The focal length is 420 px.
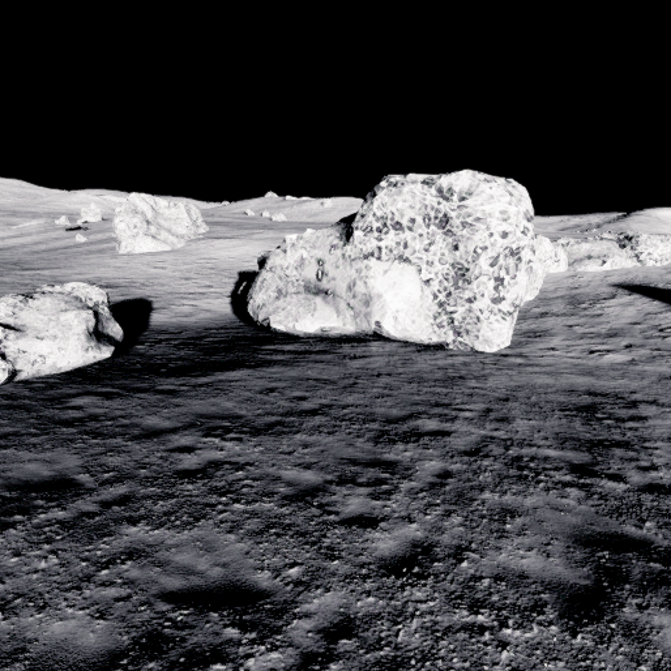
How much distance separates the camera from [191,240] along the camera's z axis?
5981 cm

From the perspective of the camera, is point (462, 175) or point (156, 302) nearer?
point (462, 175)

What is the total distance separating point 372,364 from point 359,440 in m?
6.91

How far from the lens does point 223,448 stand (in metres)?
8.60

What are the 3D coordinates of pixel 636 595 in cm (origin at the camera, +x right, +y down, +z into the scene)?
(381, 331, 532)

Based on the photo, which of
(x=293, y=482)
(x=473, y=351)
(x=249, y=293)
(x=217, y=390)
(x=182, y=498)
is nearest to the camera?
(x=182, y=498)

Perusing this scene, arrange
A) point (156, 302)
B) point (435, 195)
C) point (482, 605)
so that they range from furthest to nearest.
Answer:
point (156, 302) > point (435, 195) > point (482, 605)

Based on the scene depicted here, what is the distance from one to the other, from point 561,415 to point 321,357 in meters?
8.98

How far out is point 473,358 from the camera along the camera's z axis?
17.2m

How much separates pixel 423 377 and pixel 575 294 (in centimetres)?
2040

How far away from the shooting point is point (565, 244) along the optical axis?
123 ft

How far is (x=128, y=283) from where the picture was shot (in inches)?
1537

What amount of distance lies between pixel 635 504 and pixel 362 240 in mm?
13248

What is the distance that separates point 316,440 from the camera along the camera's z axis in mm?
9226

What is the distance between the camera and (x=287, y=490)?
283 inches

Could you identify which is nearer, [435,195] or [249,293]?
[435,195]

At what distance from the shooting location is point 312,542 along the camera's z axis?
5.89 m

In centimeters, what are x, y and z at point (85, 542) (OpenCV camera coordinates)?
(-345, 286, 553)

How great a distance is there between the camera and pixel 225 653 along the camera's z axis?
4.12 meters

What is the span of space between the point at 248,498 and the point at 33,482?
372 centimetres

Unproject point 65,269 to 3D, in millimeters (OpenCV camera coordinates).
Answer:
(-28291, -6865, 43103)

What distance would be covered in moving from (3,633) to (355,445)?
634 centimetres
